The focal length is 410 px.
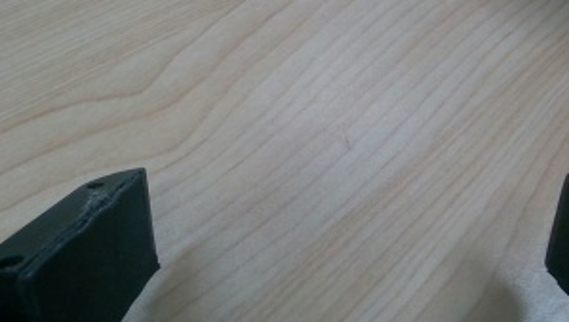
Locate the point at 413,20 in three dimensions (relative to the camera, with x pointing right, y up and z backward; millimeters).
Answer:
(47, 51, -148)

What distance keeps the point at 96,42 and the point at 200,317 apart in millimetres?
99

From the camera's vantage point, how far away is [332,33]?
145 millimetres

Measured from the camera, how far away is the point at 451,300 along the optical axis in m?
0.10

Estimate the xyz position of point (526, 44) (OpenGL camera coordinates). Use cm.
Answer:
(8.6, 4.1, -14.1)

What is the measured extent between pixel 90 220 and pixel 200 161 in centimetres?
5.1

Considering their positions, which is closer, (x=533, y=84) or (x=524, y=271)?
(x=524, y=271)

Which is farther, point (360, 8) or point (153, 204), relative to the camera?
point (360, 8)

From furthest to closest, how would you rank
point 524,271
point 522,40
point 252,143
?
1. point 522,40
2. point 252,143
3. point 524,271

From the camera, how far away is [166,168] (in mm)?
118

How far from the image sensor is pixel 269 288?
0.10m

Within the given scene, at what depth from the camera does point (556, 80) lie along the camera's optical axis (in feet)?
0.43

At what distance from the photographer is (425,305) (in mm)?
97

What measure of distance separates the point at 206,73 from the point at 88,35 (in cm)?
4.5

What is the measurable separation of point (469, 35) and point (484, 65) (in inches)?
0.58

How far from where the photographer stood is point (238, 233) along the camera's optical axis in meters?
0.11

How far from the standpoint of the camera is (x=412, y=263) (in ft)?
0.34

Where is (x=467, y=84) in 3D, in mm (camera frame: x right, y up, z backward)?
(60, 25, -132)

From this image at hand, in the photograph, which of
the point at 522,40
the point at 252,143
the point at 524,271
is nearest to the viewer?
the point at 524,271

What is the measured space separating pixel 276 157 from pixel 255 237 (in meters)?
0.03

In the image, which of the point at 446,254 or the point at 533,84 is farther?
the point at 533,84

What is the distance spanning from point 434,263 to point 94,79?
116 millimetres

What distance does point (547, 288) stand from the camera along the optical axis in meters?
0.10
